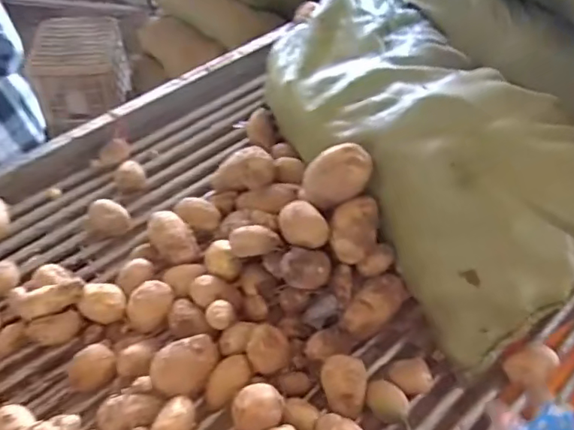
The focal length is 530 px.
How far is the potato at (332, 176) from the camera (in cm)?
76.1
